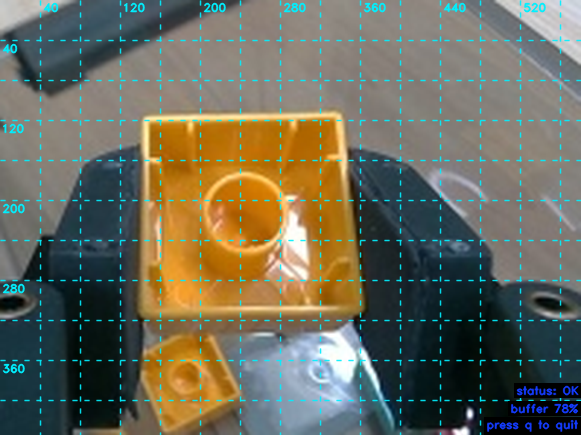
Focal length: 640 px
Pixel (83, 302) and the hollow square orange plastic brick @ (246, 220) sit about 1.7in from each other.
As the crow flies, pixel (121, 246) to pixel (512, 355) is 1.7in.
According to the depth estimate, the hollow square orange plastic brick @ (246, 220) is 4.4in from the camera.
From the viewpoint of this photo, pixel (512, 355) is 2.8in away.
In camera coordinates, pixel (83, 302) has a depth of 2.9in.
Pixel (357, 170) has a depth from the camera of 3.9in.
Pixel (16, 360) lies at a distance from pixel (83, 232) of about 0.8in.
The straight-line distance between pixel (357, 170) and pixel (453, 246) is 1.0in.
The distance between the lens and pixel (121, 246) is 2.9in.
